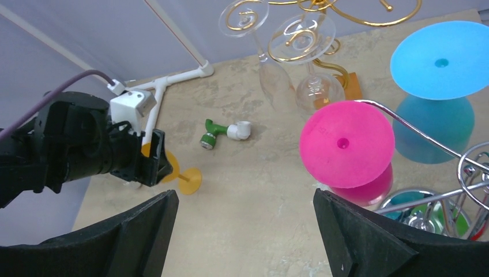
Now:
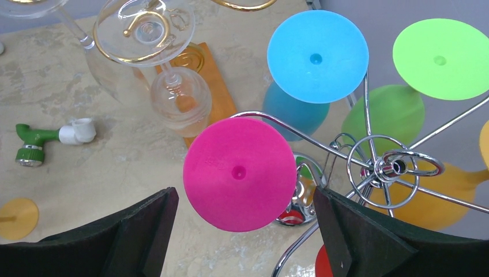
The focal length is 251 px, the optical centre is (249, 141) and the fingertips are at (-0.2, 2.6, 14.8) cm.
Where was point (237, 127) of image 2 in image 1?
[350, 108]
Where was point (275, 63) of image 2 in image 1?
[399, 68]
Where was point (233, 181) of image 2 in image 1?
[337, 149]
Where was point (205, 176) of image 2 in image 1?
[315, 140]
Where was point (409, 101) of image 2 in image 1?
out of view
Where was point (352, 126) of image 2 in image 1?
out of view
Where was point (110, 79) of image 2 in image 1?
[271, 91]
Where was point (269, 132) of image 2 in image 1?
[376, 116]
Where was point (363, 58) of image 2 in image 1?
out of view
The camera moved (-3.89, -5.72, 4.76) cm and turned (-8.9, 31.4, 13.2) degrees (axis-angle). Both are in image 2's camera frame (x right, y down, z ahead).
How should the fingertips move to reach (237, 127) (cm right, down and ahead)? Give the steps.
In image 1: (350, 108)
Lens distortion: small
With the camera's turn undone = (350, 108) rotated by (8.9, -31.4, -13.2) degrees = (194, 63)
Shift in y = 63 - 127 = -64 px
Pixels from centre = 63 - 141 = -78 px
Depth = (focal length · move down - pixels from centre · move ahead) / shift = (251 · (-5.72) - (-78) · 4.76) / (-64) = (-1435.72 - (-371.28)) / (-64) = -1064.44 / (-64) = 16.6 cm
Right of the camera = (x - centre x) · depth / focal length = (237 - 249) · 16.6 / 251 = -0.8 cm
Down from the camera = (y - centre y) · depth / focal length = (127 - 141) · 16.6 / 251 = -0.9 cm
Offset = (right, down, depth) - fingertips = (-0.8, -0.9, 16.6) - (-0.2, 2.6, 14.8) = (-0.6, -3.5, 1.8) cm
Between the fingers? no
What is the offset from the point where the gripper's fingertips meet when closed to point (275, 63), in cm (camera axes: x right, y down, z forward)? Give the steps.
In image 1: (399, 68)
Lens distortion: small
With the camera's turn undone = (399, 68) rotated by (8.9, -31.4, -13.2) degrees = (229, 20)
Shift in x = 229 - 275 = -46 px
Pixels from centre = 229 - 249 = -20 px
Depth = (focal length · move right - pixels from centre · move ahead) / shift = (251 · (-3.89) - (-20) · 4.76) / (-46) = (-976.39 - (-95.2)) / (-46) = -881.19 / (-46) = 19.2 cm
Right of the camera = (x - centre x) · depth / focal length = (275 - 249) · 19.2 / 251 = 2.0 cm
Down from the camera = (y - centre y) · depth / focal length = (63 - 141) · 19.2 / 251 = -6.0 cm
Offset = (right, down, depth) - fingertips = (2.0, -6.0, 19.2) - (-0.2, 2.6, 14.8) = (2.2, -8.6, 4.4) cm
Between the fingers? no
